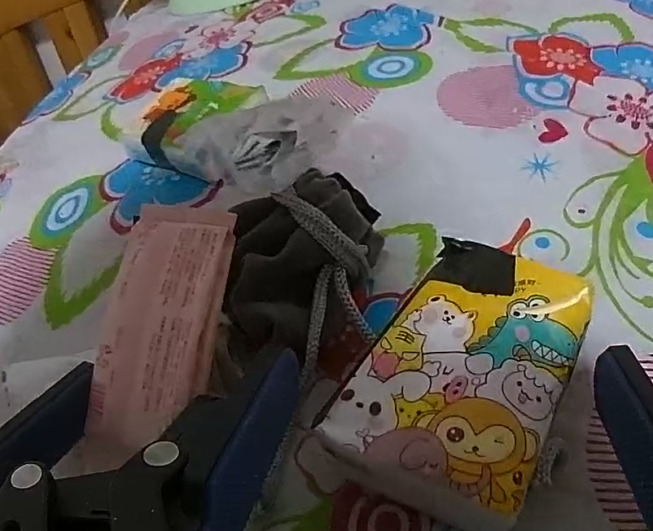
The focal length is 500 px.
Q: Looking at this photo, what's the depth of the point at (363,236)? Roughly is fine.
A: 16 cm
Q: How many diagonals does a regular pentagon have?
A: A regular pentagon has five diagonals.
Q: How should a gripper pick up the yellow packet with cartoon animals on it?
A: Grip it gently by its opposite sides, as the soft packet could be crushed or torn by a hard squeeze.
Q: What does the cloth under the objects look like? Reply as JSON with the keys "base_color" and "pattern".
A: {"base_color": "white", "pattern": "colorful flowers and leaves"}
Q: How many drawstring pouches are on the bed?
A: There is one drawstring pouch.
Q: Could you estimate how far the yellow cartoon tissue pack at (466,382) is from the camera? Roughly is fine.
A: 11 cm
